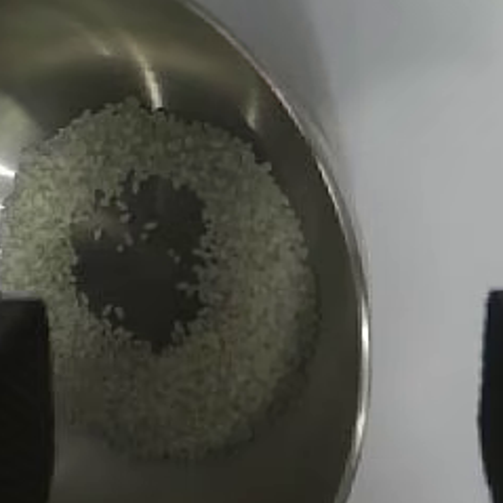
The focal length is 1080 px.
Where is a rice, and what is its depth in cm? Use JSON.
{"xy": [156, 238], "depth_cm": 36.0}
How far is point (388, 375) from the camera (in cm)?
34.1
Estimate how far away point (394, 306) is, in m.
0.341
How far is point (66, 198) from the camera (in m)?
0.368
